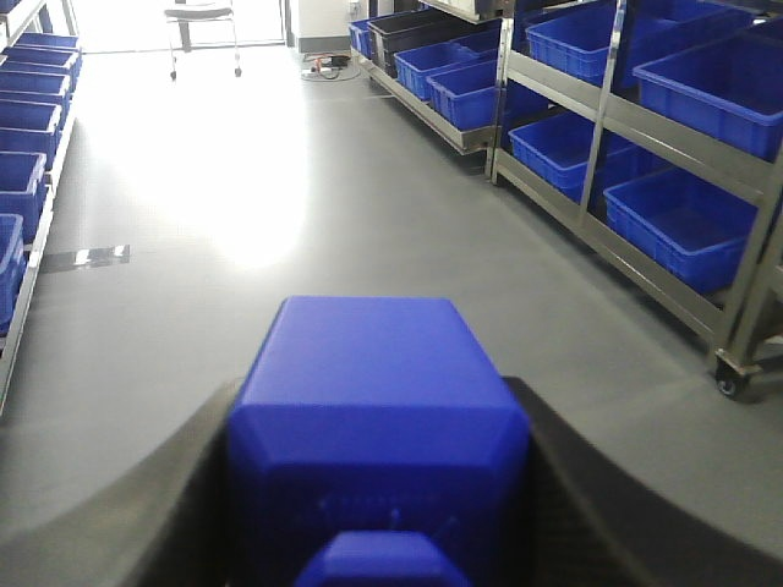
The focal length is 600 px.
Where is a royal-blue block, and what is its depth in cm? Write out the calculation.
Location: (373, 416)
Endpoints: (226, 441), (530, 441)
Apparent span = 530 - 226 = 304 px
Real span ≈ 4.5 cm
Depth = focal length * real span / apparent span = 600 * 4.5 / 304 = 8.9 cm
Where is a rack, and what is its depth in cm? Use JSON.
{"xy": [680, 149], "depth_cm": 159.2}
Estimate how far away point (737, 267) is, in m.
1.60
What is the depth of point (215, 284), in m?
2.00
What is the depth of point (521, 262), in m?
2.10
